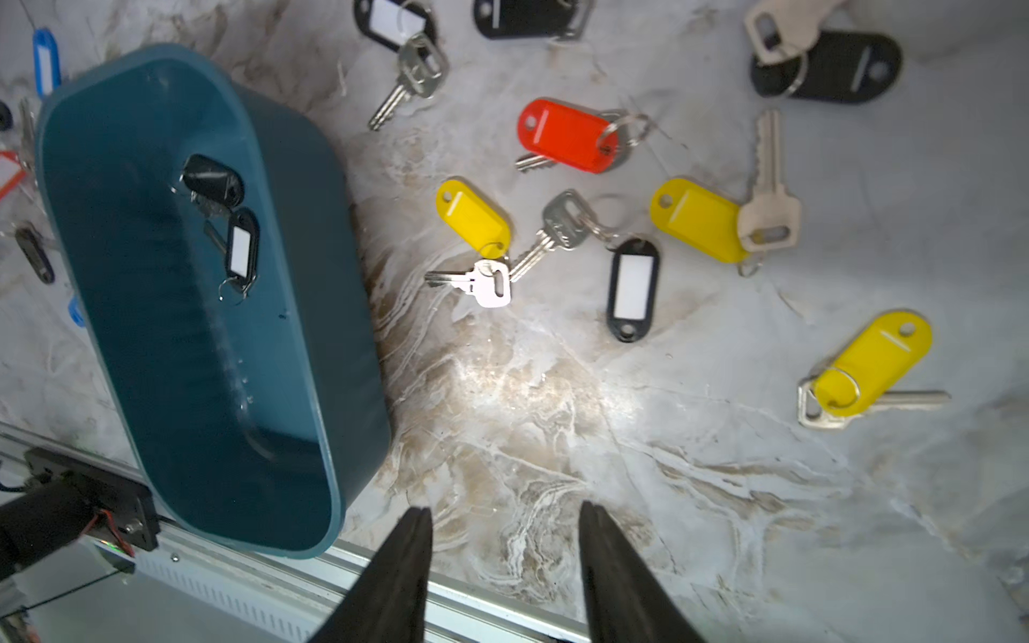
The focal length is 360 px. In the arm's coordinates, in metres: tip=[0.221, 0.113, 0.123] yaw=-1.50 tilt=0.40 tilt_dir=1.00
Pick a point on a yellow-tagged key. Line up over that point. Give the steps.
Yellow-tagged key: pixel (462, 208)
Where the gripper would land: (575, 372)
Gap right in the picture ≈ -0.062 m
Gap up in the picture ≈ 0.081 m
Picture right, in the arm's axes = (cos(yaw), sin(yaw)) = (cos(-1.50), sin(-1.50)) = (0.071, -0.997)
Picture up, in the arm's axes = (-sin(yaw), cos(yaw)) = (0.997, 0.071)
Move = gap right × picture right + gap up × picture up = -0.062 × (0.071, -0.997) + 0.081 × (0.997, 0.071) = (0.076, 0.068) m
Target = tip + move = (0.221, 0.113) + (0.076, 0.068) = (0.297, 0.181) m
Distance to move = √(0.076² + 0.068²) = 0.102 m
Lined up already (within 0.02 m)? 0.102 ≥ 0.02, so no
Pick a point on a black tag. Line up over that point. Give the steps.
Black tag: pixel (638, 260)
Where the gripper would land: (575, 372)
Gap right in the picture ≈ 0.027 m
Gap up in the picture ≈ 0.058 m
Picture right, in the arm's axes = (cos(yaw), sin(yaw)) = (cos(-1.50), sin(-1.50)) = (0.071, -0.997)
Picture up, in the arm's axes = (-sin(yaw), cos(yaw)) = (0.997, 0.071)
Move = gap right × picture right + gap up × picture up = 0.027 × (0.071, -0.997) + 0.058 × (0.997, 0.071) = (0.060, -0.023) m
Target = tip + move = (0.221, 0.113) + (0.060, -0.023) = (0.281, 0.090) m
Distance to move = √(0.060² + (-0.023)²) = 0.064 m
Lined up already (within 0.02 m)? 0.064 ≥ 0.02, so no
